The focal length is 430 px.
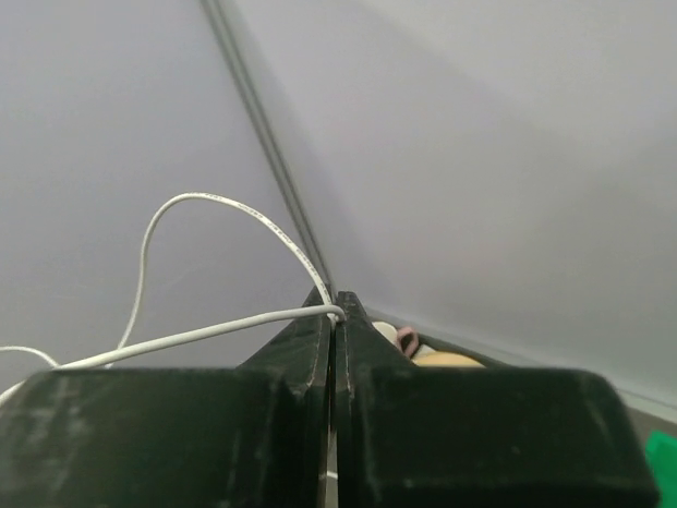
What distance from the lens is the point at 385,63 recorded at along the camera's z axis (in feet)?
2.08

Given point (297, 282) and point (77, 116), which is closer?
point (77, 116)

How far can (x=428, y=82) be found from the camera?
60.5 centimetres

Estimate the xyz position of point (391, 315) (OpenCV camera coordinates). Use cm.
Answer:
(12.6, 14.5, 101.0)

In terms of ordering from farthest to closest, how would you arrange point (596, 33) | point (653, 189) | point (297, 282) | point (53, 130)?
point (297, 282)
point (53, 130)
point (653, 189)
point (596, 33)

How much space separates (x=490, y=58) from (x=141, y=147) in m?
0.59

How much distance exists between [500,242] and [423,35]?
0.33 metres

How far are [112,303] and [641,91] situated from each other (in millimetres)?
836

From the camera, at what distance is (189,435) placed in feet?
0.10

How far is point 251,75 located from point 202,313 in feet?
1.62

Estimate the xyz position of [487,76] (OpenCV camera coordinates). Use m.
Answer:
(0.194, -0.230, 0.547)

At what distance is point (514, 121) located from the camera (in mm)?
557

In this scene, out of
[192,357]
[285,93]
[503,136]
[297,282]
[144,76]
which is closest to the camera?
[503,136]

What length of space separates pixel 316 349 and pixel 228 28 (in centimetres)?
87.6

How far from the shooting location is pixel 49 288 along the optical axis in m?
0.69

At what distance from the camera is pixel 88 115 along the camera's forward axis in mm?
686

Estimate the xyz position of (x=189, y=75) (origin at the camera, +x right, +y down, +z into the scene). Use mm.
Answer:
(-278, -332, 790)

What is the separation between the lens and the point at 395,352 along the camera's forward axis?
8.9 centimetres

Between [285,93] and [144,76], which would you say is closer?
[144,76]

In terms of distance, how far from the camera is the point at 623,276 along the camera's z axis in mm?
577

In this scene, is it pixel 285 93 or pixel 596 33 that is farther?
pixel 285 93

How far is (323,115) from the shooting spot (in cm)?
78.2

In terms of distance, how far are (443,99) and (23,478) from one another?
0.65 meters
